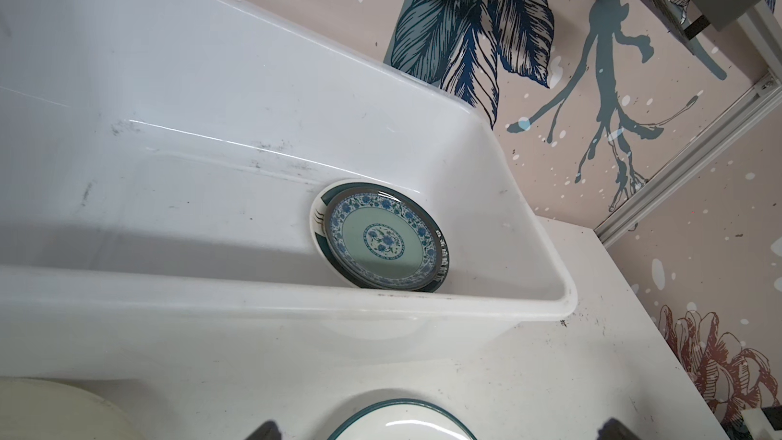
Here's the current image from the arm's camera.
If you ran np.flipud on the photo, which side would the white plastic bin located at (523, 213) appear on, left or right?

Right.

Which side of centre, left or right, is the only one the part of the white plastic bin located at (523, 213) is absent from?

Left.

